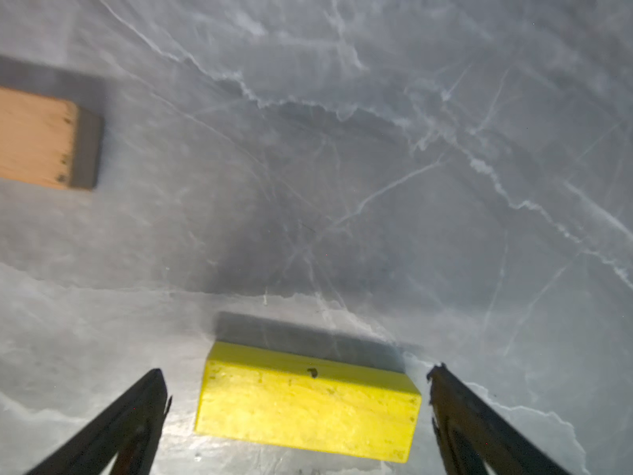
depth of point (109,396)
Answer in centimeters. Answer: Roughly 11.2 centimeters.
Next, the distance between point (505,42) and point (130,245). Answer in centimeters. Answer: Roughly 18.7 centimeters.
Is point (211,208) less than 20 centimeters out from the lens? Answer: Yes.
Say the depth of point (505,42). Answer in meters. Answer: Roughly 0.126 meters.
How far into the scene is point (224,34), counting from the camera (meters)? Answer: Roughly 0.108 meters.
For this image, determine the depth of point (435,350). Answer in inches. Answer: Roughly 5.2 inches.
